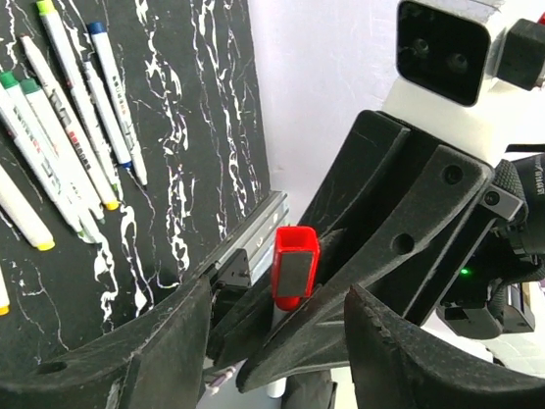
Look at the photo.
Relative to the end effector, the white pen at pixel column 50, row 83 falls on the left.
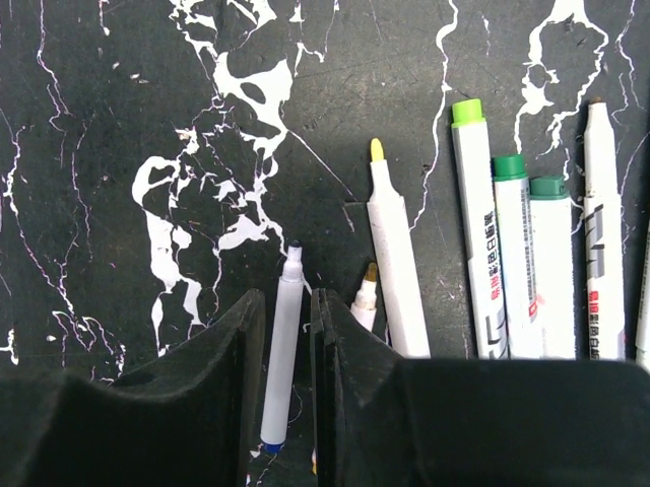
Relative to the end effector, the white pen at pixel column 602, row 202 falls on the right.
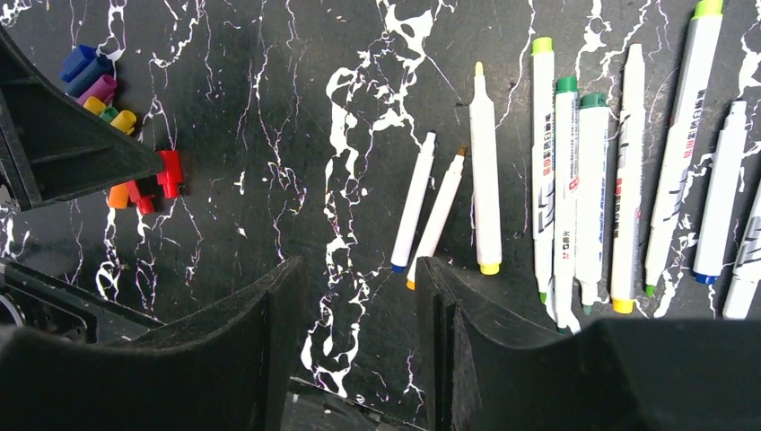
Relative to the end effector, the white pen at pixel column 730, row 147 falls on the right.
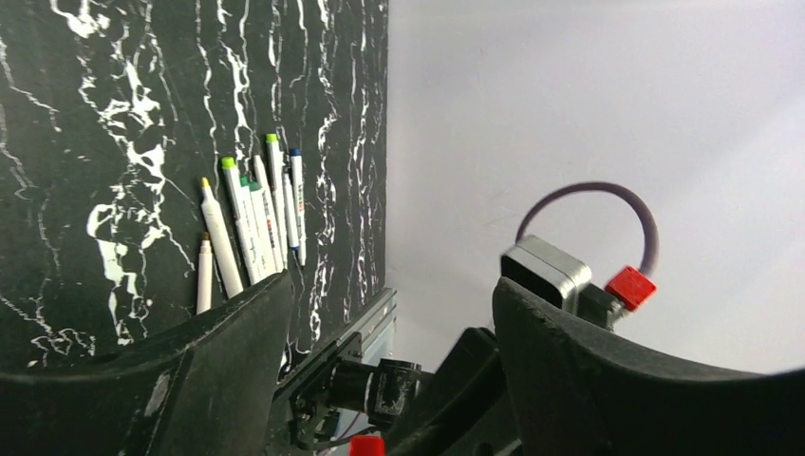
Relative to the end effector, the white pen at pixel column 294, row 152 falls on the left.
